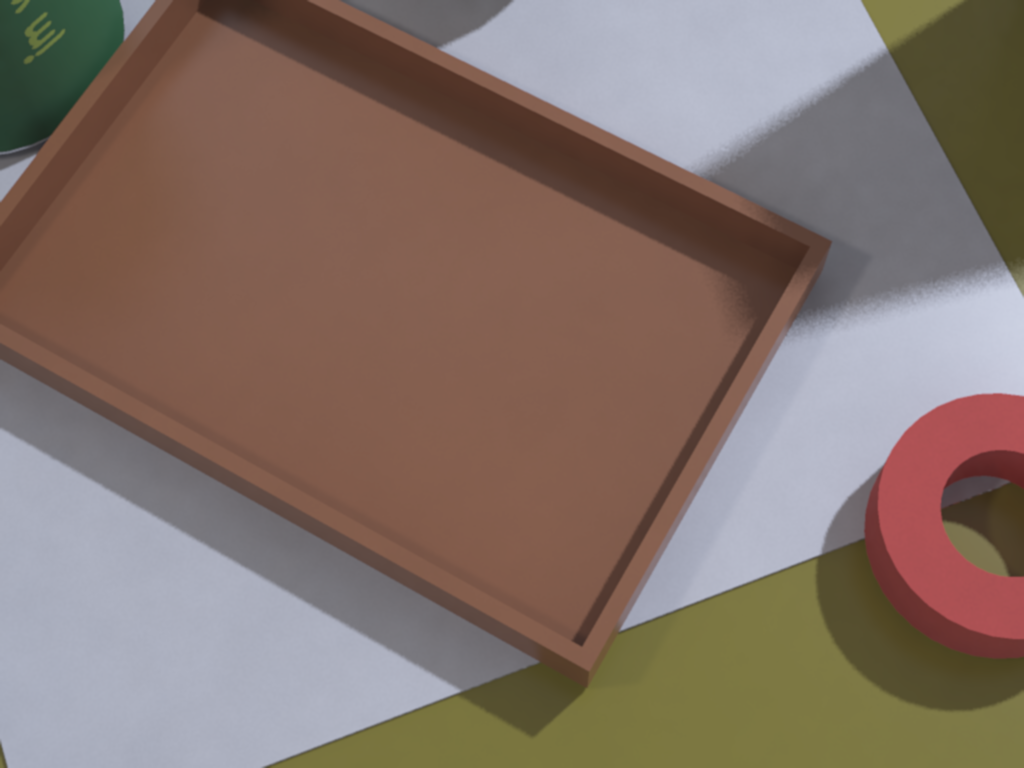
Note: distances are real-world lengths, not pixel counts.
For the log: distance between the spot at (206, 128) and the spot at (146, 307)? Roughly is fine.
0.06 m
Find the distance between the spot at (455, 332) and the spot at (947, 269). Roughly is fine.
0.13 m
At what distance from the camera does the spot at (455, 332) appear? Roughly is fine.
0.46 m
